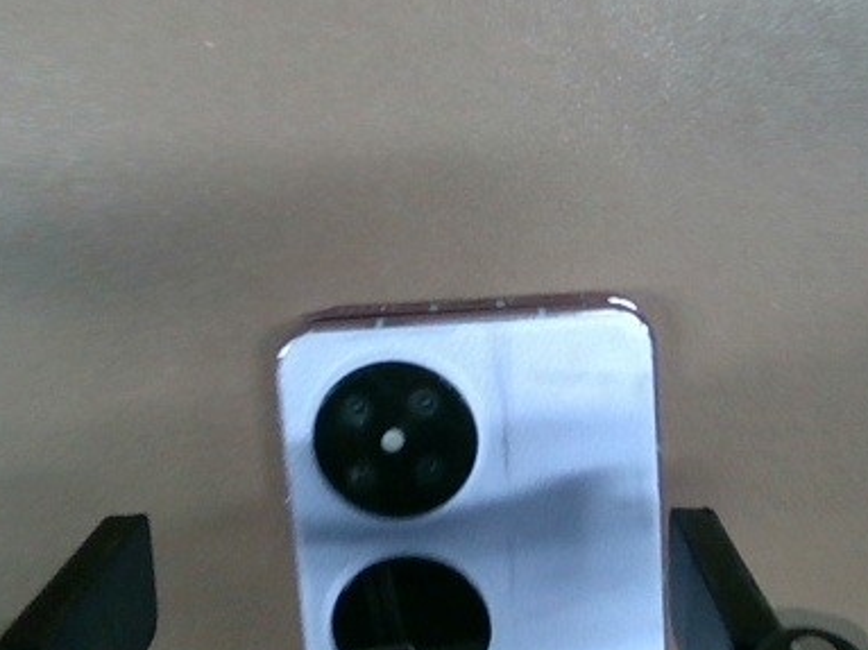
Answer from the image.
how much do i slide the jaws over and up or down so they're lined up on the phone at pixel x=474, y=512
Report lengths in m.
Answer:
0.012 m right and 0.002 m up to line up with the phone at pixel x=474, y=512.
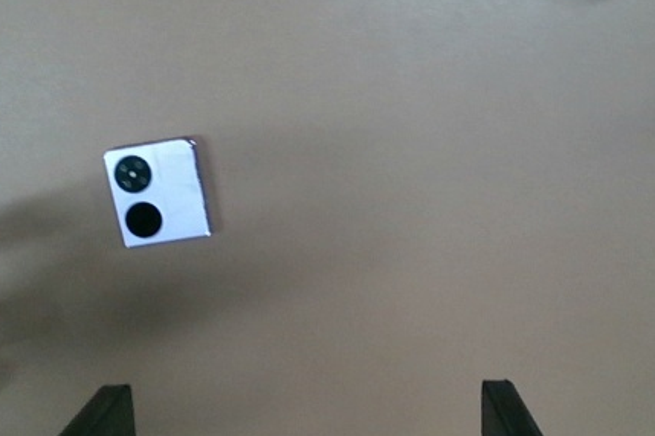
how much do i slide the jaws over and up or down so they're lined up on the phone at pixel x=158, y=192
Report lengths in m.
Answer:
0.141 m left and 0.010 m up to line up with the phone at pixel x=158, y=192.
